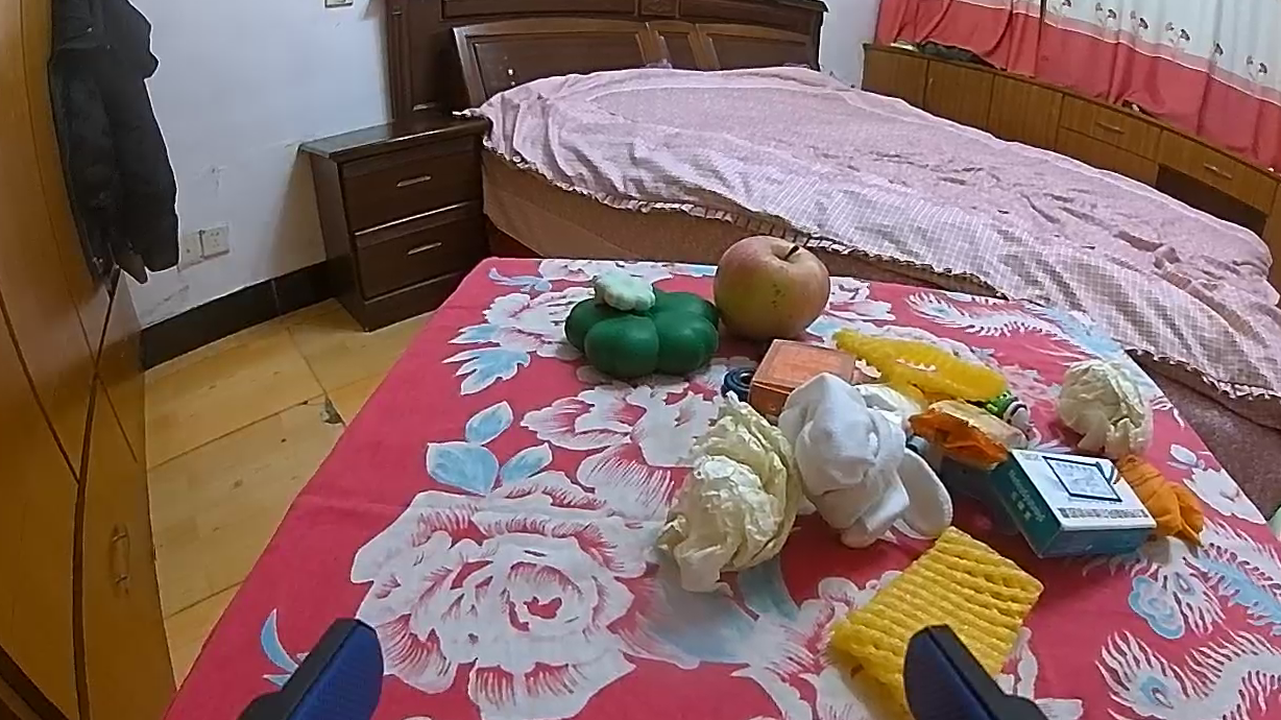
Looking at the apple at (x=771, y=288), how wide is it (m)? 0.072 m
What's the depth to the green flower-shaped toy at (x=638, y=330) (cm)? 36.9 cm
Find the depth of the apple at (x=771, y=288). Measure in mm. 377 mm
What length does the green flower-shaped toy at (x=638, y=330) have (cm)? 9.1 cm
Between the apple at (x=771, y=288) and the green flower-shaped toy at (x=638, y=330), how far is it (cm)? 8.5 cm
